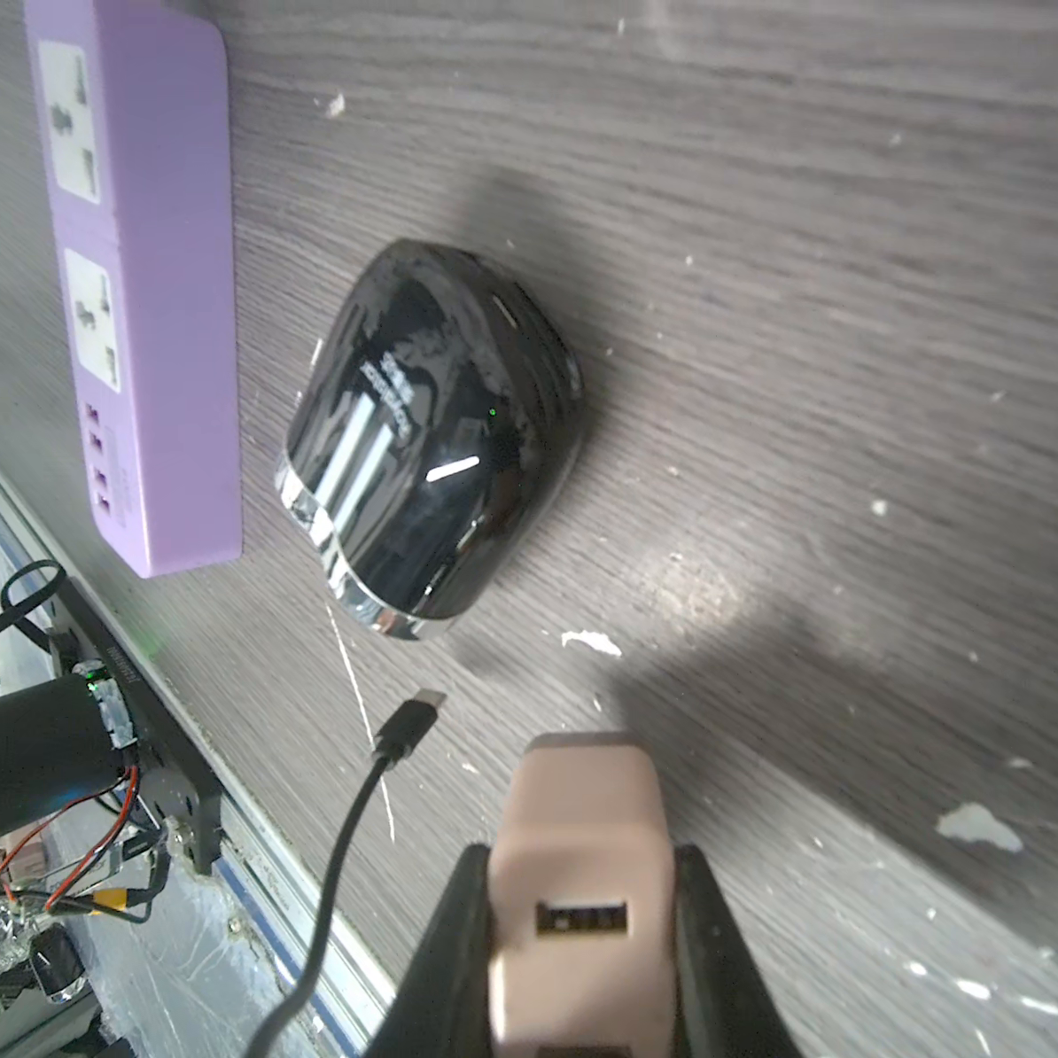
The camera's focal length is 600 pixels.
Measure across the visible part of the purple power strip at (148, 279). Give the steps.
Real size ≈ 5.1 cm
Endpoints: (63, 291), (232, 269)
Apparent size = √((232 − 63)² + (291 − 269)²) = 170 px
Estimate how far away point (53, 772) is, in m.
0.299
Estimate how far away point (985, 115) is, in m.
0.075
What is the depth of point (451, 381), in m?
0.097
